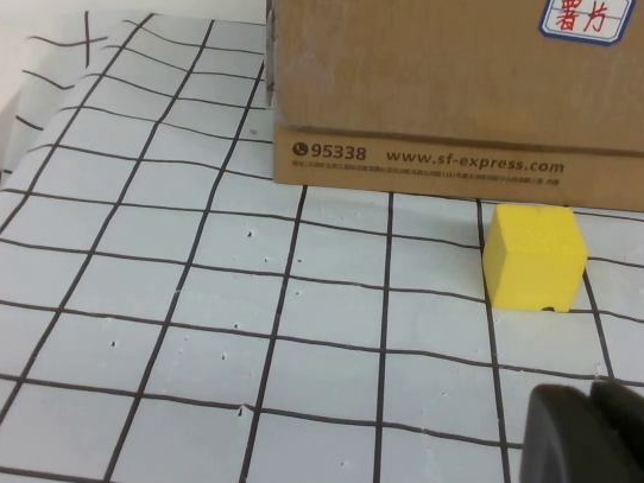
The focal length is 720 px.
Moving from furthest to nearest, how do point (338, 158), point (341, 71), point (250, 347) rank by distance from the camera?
point (338, 158) → point (341, 71) → point (250, 347)

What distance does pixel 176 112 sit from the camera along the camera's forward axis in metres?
0.453

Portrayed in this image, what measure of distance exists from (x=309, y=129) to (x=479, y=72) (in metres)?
0.088

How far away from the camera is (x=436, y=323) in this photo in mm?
322

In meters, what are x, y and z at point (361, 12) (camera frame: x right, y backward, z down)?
(0.018, -0.330, -0.104)

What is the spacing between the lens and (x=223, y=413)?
0.906 feet

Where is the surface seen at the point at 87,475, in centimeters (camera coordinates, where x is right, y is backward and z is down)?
(-8.3, -25.2, 8.3)

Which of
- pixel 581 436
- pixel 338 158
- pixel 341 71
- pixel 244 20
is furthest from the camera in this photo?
pixel 244 20

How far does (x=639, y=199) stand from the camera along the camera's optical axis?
39.4 centimetres

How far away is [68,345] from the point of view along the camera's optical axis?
11.71 inches

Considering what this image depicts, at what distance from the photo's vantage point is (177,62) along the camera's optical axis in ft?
1.667

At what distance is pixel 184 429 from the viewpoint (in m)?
0.269

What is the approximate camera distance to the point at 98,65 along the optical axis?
486mm

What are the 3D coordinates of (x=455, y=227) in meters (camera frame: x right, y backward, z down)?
(0.070, -0.378, -0.007)

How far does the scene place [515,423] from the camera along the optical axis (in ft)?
0.927

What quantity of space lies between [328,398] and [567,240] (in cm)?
12.7

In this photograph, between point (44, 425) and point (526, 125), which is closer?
point (44, 425)

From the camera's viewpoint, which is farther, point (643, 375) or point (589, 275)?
point (589, 275)

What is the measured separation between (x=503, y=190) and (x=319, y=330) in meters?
0.144

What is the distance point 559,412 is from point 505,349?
8.65 inches

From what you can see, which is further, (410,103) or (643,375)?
(410,103)

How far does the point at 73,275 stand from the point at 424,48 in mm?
195

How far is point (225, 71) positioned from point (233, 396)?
0.287 metres
